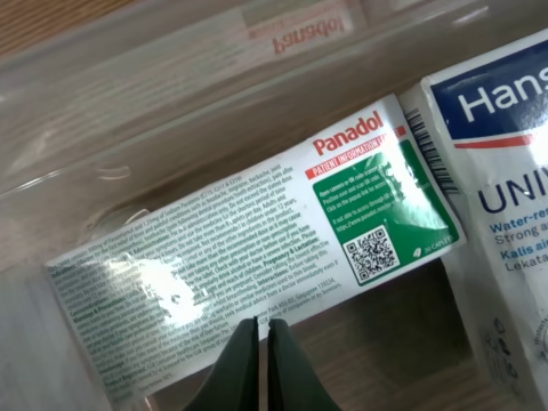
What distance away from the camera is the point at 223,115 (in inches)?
5.49

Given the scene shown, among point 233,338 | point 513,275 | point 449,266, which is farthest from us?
point 449,266

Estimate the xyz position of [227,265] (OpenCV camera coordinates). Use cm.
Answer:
(-1.3, 1.7, 10.4)

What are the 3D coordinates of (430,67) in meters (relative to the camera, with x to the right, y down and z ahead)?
(0.061, -0.053, 0.144)

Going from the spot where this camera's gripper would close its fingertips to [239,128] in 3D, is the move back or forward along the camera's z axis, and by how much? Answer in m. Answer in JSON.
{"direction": "forward", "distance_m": 0.045}

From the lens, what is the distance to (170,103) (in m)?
0.138

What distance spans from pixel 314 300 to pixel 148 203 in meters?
0.073

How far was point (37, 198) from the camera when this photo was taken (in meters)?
0.136

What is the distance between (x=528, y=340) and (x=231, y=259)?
8.5 cm

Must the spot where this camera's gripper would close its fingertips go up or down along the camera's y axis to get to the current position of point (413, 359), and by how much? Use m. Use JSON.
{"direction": "down", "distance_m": 0.027}

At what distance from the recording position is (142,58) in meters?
0.137

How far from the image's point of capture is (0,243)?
0.136 metres

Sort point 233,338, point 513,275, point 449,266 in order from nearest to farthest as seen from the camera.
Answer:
1. point 233,338
2. point 513,275
3. point 449,266

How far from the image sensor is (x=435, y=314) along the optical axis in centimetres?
14.7

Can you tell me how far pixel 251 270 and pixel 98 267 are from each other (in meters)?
0.044

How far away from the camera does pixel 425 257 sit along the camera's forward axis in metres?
0.109

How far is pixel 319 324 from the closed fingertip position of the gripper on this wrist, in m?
0.055

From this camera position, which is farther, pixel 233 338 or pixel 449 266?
pixel 449 266

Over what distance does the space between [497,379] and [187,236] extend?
111mm

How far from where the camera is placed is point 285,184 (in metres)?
0.106

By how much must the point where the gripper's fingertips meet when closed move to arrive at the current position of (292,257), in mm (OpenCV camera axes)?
(8, -19, 9)

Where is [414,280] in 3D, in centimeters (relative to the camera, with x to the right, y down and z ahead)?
(5.5, 2.9, 14.6)

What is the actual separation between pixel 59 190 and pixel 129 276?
57 millimetres

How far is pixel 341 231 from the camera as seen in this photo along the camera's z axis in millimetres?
107

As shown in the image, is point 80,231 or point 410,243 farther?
point 80,231

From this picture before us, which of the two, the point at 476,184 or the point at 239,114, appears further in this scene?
the point at 239,114

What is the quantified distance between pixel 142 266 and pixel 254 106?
7.2 centimetres
